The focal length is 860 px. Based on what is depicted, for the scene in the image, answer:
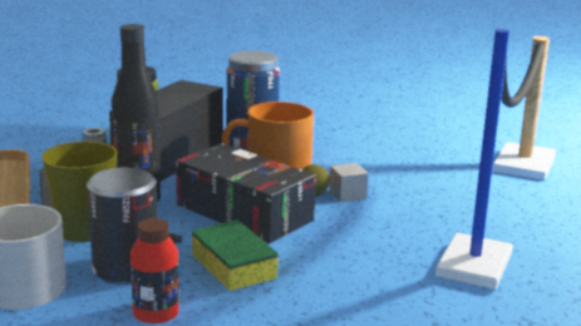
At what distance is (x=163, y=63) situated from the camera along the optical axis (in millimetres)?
1750

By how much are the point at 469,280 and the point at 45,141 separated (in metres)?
0.700

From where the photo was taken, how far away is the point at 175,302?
865 millimetres

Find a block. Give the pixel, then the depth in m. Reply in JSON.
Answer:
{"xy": [348, 182], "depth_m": 1.136}

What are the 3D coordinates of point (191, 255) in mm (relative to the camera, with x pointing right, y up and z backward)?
(-115, -107, -995)

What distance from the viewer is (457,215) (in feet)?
3.675

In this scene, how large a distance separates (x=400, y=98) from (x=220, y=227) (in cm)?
67.0

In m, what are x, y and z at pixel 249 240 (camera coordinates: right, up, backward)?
(-0.046, -0.086, -0.964)

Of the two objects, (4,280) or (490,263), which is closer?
(4,280)

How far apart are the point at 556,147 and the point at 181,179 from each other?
60.7 centimetres

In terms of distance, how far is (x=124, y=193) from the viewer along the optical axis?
886 millimetres

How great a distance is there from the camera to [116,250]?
2.975 feet

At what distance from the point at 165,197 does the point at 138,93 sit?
15.7cm

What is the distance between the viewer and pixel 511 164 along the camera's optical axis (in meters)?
1.245

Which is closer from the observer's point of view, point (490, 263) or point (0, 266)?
point (0, 266)

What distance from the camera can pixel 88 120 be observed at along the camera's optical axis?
1412mm

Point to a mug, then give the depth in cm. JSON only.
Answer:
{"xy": [279, 136], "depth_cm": 114.8}

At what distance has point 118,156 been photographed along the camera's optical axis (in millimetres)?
1091

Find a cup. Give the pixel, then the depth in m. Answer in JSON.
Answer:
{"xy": [74, 182], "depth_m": 0.972}
